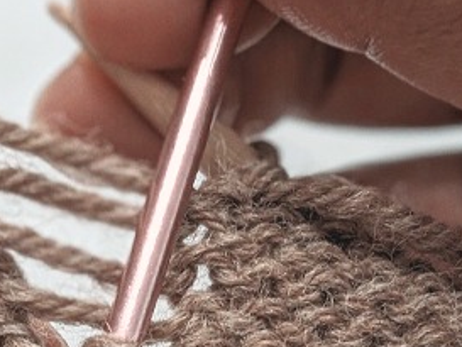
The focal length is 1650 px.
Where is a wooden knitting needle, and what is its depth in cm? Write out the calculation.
Position in the image: (161, 104)
Opposite edges: (48, 9), (242, 166)
Apparent size = sqrt((242 - 48)^2 + (166 - 9)^2) = 250 px
Actual size ≈ 2.3 cm
Distance = focal length * actual size / apparent size = 1650 * 2.3 / 250 = 15.2 cm
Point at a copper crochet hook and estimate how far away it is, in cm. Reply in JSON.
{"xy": [159, 232], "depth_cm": 13.8}
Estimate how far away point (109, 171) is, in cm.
14.8
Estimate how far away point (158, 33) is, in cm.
14.8
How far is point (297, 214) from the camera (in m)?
0.146
